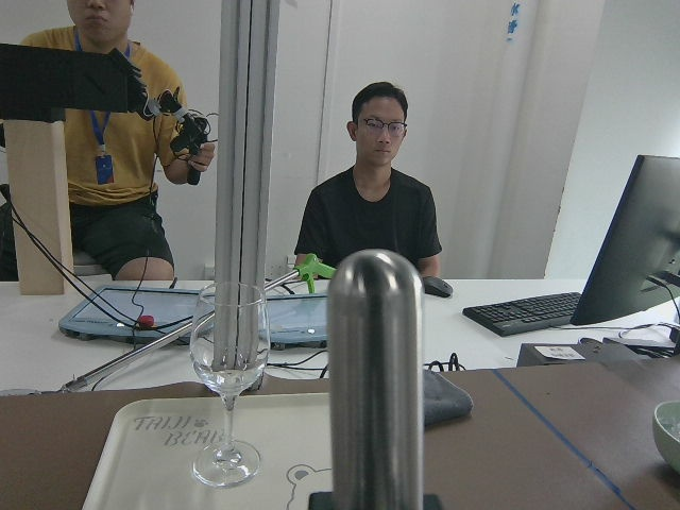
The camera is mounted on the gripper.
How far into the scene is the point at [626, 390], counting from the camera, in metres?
About 0.76 m from the camera.
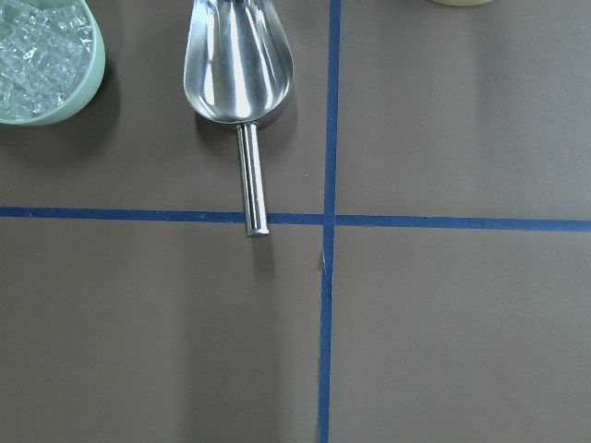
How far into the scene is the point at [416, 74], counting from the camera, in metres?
About 0.40 m from the camera.
